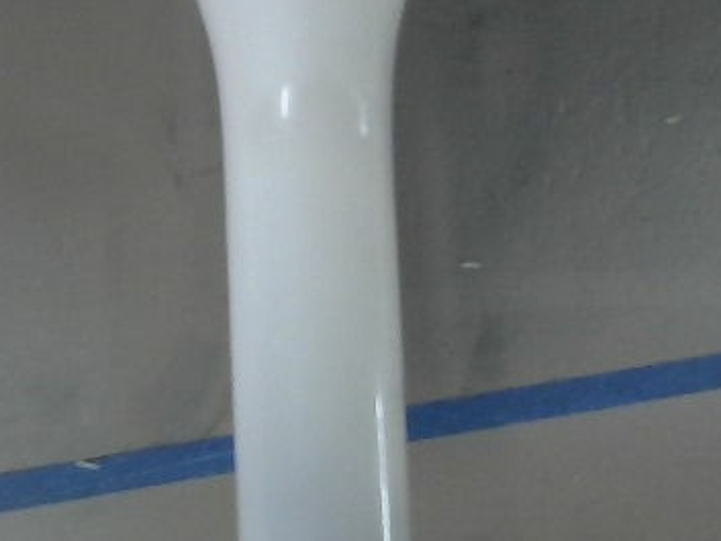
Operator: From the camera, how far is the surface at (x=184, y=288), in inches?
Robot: 8.4 inches
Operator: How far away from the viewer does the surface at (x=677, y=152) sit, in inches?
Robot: 9.4 inches
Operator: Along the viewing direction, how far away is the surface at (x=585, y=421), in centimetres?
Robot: 25.0 centimetres
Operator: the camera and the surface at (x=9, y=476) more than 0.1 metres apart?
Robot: Yes
